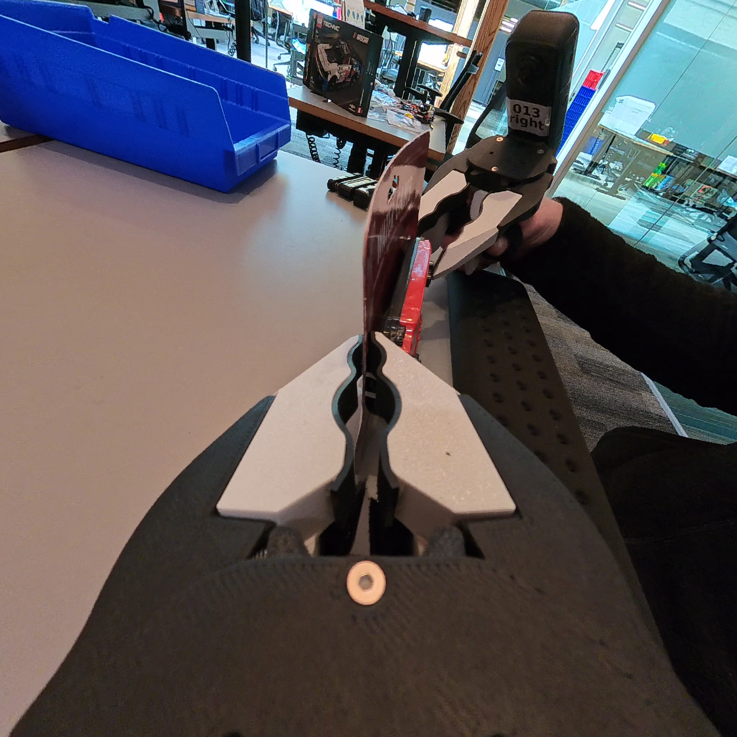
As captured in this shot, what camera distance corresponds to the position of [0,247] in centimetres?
24.0

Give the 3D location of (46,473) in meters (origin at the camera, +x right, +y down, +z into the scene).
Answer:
(-0.158, 0.052, 0.152)

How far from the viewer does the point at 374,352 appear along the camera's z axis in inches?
4.81

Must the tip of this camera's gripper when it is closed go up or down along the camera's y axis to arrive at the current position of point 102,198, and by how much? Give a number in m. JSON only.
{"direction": "up", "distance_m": 0.159}

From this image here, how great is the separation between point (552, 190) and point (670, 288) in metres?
4.169

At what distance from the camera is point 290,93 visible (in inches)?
53.15

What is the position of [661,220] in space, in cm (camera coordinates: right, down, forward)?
(348.1, -176.0, 366.8)

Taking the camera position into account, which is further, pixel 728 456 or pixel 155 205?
pixel 155 205

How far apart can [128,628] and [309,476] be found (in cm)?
3.6

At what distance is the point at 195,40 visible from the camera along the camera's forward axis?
9.529 feet

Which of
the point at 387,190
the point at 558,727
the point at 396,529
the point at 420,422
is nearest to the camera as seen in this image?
the point at 558,727

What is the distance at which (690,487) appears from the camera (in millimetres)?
232

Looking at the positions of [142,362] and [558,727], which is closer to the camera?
[558,727]

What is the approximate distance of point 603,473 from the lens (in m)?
0.296

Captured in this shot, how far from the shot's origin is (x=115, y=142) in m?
0.360

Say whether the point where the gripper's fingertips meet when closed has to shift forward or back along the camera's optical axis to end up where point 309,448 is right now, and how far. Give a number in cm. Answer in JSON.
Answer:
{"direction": "back", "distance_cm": 7.5}

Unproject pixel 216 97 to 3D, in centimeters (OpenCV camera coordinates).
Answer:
(-15.2, -27.1, 30.9)

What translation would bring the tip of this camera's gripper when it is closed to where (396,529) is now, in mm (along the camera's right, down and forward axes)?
(16, 106, 22)

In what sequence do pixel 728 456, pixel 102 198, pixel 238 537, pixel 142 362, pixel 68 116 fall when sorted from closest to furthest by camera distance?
pixel 238 537 → pixel 142 362 → pixel 728 456 → pixel 102 198 → pixel 68 116

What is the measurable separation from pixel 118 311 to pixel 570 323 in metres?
2.370

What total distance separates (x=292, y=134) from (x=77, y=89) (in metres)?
3.221

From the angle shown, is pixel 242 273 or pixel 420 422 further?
pixel 242 273

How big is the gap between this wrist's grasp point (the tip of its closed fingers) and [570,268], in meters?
0.304

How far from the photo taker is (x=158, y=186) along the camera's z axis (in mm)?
360

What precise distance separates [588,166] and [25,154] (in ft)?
16.608

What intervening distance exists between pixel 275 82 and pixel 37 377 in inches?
20.05

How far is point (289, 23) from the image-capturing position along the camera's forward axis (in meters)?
4.583
